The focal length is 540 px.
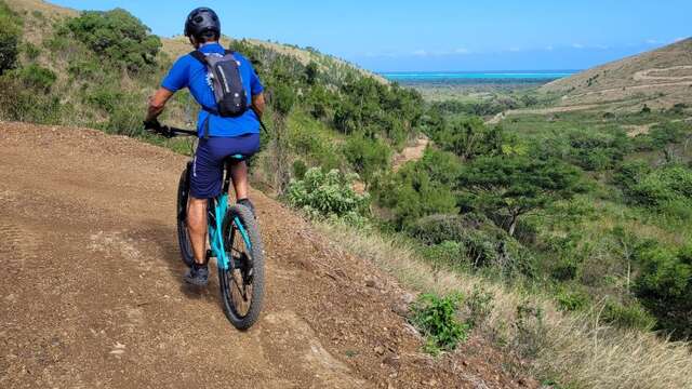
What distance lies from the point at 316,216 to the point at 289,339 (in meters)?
5.28

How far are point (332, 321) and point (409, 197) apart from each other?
24.8 meters

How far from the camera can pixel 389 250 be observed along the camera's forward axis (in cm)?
730

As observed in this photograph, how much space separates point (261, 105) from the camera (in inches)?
151

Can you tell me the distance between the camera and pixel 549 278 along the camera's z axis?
2202 centimetres

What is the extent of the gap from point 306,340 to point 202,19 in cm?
227

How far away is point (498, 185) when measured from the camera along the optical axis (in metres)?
39.1

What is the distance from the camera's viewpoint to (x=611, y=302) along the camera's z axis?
52.2 feet

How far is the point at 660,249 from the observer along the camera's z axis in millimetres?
23625

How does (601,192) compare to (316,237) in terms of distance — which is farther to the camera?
(601,192)

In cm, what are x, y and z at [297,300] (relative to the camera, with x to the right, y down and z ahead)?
(-39, 86, 432)

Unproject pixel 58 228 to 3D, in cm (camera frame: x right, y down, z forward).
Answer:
(-260, 31, 486)

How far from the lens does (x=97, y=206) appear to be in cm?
573

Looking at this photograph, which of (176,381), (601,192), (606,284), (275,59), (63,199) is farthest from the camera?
(275,59)

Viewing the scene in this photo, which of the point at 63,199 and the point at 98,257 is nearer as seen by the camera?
the point at 98,257

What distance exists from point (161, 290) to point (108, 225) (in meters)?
1.57

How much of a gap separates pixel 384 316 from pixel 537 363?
127 cm

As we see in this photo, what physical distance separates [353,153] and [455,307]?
1153 inches

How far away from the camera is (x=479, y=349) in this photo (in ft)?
13.7

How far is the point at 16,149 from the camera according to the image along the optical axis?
25.0ft

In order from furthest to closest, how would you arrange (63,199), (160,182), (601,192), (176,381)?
1. (601,192)
2. (160,182)
3. (63,199)
4. (176,381)

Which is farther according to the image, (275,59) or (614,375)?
(275,59)

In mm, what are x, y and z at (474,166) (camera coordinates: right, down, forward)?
(10092, -2172, 42188)
